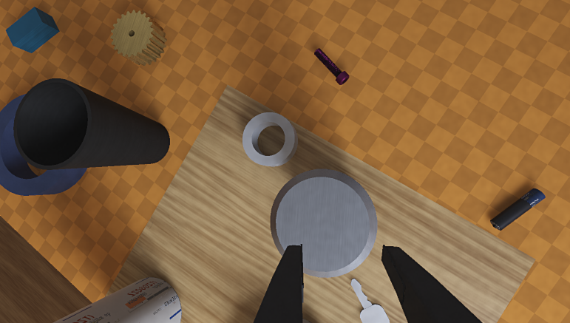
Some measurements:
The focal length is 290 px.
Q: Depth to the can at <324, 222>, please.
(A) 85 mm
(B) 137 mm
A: B
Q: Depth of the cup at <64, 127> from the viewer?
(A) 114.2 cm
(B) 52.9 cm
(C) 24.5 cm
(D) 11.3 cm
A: C
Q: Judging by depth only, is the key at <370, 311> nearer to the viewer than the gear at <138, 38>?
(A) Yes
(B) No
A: A
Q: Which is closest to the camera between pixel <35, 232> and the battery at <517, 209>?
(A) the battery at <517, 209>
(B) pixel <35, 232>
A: A
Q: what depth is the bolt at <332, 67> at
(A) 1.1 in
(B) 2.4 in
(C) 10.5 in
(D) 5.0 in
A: C
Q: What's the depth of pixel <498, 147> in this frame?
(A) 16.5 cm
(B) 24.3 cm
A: B
